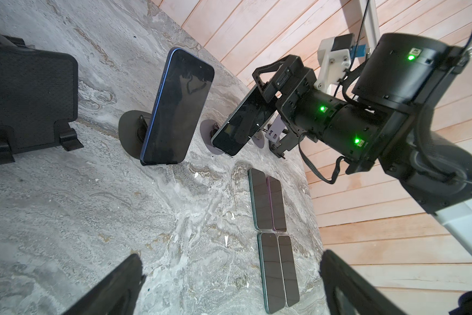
(1) hmm, the phone at x=240, y=125... left of my hand or right?
Solution: right
(2) How far does the arm still need to advance before the fingertips are even with the phone at x=240, y=125, in centimeters? Digits only.
Solution: 25.9
